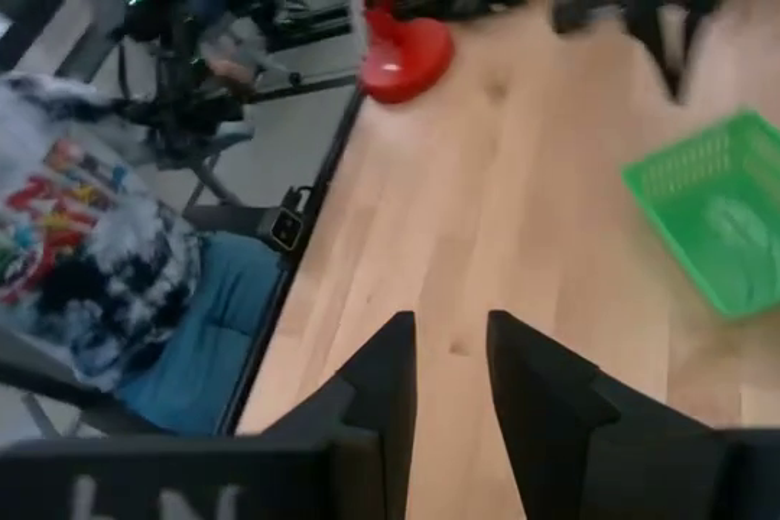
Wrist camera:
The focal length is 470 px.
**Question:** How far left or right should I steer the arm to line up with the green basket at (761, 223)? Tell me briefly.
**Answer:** Best guess: 28.0 cm to the right.

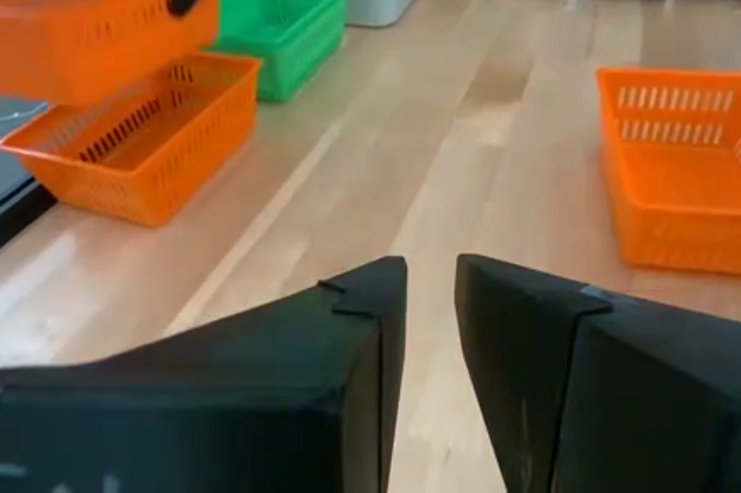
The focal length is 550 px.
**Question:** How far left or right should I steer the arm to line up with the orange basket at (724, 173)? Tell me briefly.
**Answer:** Best guess: 24.4 cm to the right.

